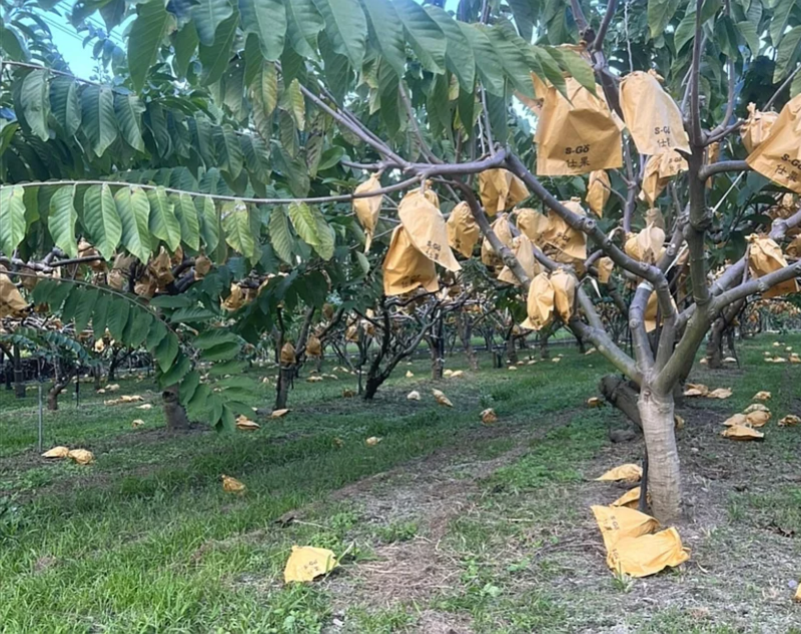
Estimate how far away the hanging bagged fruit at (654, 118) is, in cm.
211.9
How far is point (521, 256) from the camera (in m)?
3.109
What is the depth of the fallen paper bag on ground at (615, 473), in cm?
392.0
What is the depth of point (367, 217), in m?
2.469
